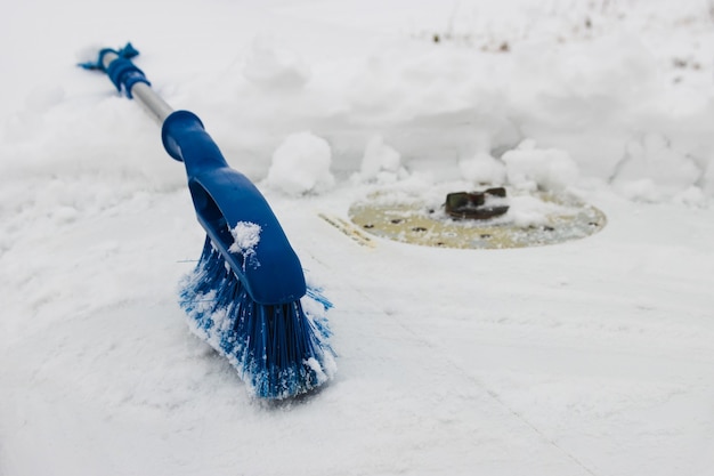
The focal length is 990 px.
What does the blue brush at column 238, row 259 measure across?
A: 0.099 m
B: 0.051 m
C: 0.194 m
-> A
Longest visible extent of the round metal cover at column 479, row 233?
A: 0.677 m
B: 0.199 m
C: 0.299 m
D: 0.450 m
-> C
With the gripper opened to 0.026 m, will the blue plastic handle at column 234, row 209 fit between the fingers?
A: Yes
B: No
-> B
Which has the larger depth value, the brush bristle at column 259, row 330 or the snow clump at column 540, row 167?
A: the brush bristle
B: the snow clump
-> B
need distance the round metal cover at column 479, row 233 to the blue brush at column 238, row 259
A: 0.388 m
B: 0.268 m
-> A
